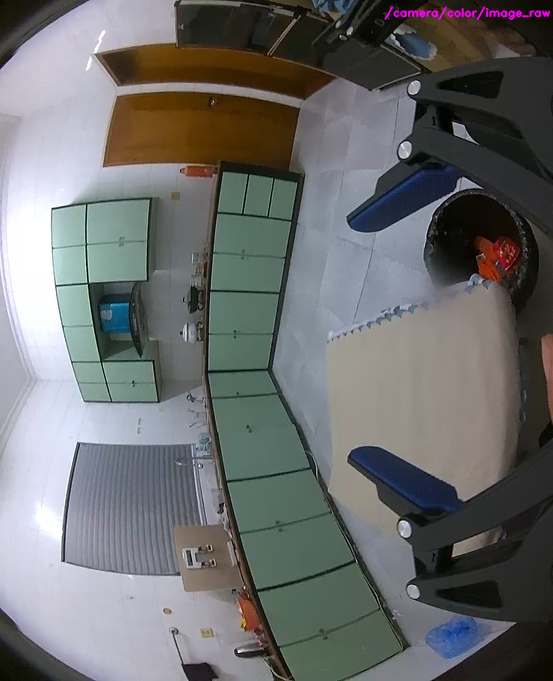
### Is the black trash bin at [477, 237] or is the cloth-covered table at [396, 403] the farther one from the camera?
black trash bin

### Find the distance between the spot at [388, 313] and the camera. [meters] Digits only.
0.56

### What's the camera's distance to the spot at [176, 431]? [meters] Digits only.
2.65

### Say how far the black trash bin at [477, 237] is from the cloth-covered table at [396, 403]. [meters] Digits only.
0.61

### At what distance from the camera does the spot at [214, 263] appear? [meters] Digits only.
2.25

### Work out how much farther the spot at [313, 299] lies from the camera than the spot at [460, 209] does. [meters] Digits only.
1.50

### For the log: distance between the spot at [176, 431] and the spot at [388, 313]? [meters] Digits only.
2.74

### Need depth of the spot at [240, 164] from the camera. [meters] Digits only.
1.86

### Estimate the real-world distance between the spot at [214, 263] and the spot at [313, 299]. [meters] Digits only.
0.96

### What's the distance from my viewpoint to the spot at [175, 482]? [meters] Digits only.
2.09

